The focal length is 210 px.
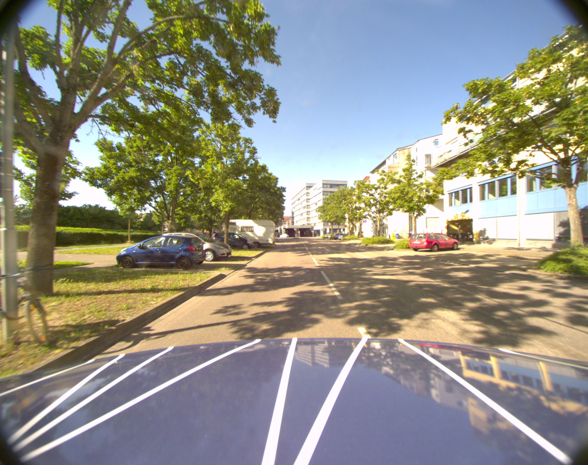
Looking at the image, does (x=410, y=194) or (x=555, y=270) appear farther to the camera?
(x=410, y=194)

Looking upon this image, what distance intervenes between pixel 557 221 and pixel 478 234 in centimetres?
617

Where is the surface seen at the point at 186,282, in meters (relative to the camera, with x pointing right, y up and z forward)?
(-3.68, -1.59, 6.97)

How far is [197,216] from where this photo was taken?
33.3 metres

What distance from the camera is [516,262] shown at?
10547mm

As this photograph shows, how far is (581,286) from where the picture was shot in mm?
6191

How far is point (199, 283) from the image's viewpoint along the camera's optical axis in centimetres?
676

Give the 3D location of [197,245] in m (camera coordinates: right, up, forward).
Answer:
(-4.54, -0.49, 9.59)

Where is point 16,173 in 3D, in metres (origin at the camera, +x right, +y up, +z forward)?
(-18.08, 3.95, 13.40)

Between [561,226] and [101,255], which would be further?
[561,226]

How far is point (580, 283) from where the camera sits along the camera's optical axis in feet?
20.8

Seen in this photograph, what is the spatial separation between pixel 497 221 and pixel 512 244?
7.99 ft

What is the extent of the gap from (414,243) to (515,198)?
9696mm

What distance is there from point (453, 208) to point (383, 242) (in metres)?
8.31

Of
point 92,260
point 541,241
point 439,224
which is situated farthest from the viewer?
point 439,224

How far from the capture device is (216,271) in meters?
9.19

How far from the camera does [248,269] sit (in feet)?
32.9

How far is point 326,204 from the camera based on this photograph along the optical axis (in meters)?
61.8

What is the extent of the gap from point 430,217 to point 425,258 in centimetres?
2950

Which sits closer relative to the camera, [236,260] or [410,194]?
[236,260]

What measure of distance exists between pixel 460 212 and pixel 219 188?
2464 cm

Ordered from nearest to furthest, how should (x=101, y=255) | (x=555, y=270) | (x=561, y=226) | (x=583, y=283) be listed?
(x=583, y=283) < (x=555, y=270) < (x=101, y=255) < (x=561, y=226)

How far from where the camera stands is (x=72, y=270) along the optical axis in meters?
8.22
